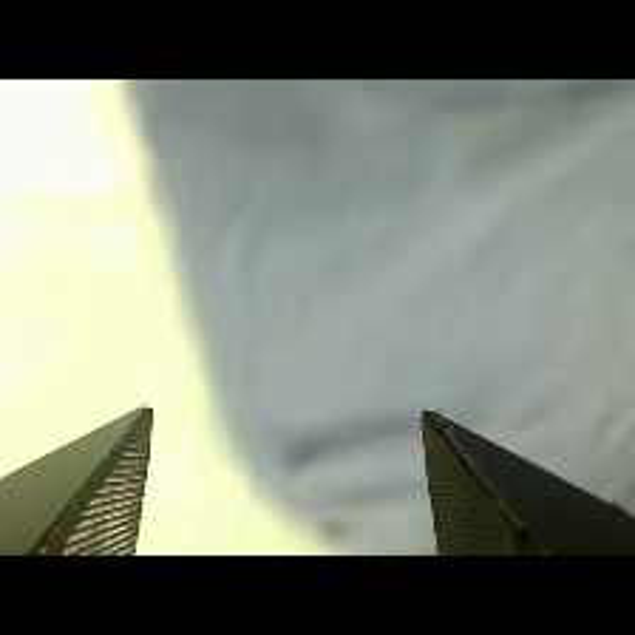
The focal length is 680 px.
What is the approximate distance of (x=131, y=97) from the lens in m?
0.181

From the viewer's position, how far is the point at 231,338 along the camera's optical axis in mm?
237

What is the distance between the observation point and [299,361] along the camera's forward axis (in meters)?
0.249

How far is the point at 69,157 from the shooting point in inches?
7.40

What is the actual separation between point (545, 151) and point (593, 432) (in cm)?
14.8

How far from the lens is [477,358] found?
0.864ft

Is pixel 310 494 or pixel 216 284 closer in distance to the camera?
pixel 216 284

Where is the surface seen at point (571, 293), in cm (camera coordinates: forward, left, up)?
(25.2, -10.2, 1.3)

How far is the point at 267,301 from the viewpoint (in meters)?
0.230

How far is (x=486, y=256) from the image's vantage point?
234 mm

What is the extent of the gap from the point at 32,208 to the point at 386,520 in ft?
0.691

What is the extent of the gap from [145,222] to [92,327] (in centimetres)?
4.3

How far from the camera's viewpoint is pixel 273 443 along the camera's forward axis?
272mm

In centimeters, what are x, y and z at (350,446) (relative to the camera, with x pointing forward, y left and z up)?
(28.1, -2.2, -4.9)

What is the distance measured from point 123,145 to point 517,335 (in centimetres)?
16.0

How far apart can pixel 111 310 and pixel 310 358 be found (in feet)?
0.238

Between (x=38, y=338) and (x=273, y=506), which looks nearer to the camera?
(x=38, y=338)

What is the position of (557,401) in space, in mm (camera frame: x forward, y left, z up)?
(287, -110, -31)

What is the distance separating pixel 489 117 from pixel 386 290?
65 millimetres

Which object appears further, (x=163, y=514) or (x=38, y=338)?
(x=163, y=514)

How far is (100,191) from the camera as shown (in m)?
0.196
